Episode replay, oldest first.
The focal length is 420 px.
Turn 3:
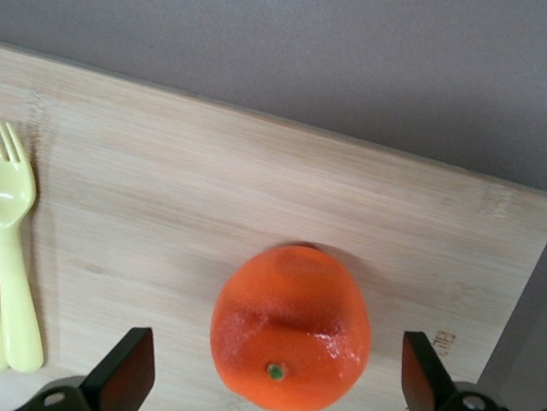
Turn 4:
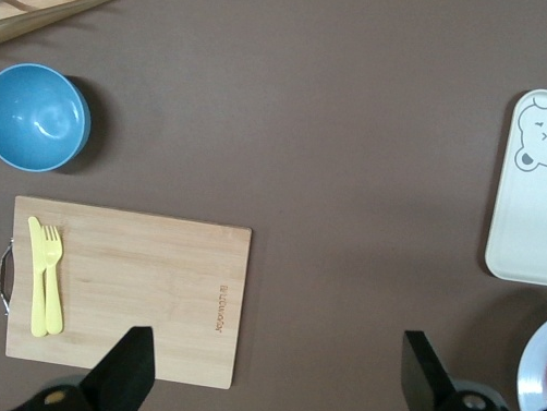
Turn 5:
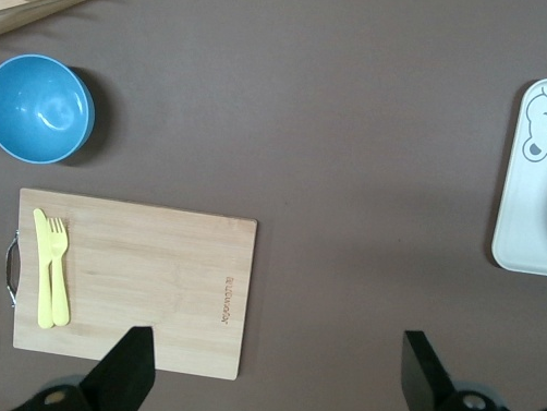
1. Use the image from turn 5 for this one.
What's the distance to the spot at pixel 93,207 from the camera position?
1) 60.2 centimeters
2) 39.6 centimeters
1
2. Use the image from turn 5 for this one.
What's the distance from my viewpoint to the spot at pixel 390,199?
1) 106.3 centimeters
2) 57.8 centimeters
2
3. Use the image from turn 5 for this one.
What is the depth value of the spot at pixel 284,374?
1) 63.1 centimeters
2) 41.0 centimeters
1
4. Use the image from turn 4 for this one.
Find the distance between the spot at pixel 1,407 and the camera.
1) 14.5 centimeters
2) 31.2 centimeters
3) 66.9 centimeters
3
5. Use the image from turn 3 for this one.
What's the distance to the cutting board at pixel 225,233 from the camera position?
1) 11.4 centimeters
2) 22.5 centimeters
2
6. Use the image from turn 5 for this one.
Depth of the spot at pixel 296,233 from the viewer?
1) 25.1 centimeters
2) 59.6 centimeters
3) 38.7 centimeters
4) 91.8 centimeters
2
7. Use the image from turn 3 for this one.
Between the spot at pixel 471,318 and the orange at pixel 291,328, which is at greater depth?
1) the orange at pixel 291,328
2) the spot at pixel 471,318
2
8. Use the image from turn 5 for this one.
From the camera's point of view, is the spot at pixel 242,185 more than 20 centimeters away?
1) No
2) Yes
2
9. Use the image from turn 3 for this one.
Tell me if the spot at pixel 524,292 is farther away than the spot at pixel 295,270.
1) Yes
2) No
1
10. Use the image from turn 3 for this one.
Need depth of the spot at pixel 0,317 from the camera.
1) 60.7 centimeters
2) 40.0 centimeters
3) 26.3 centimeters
3
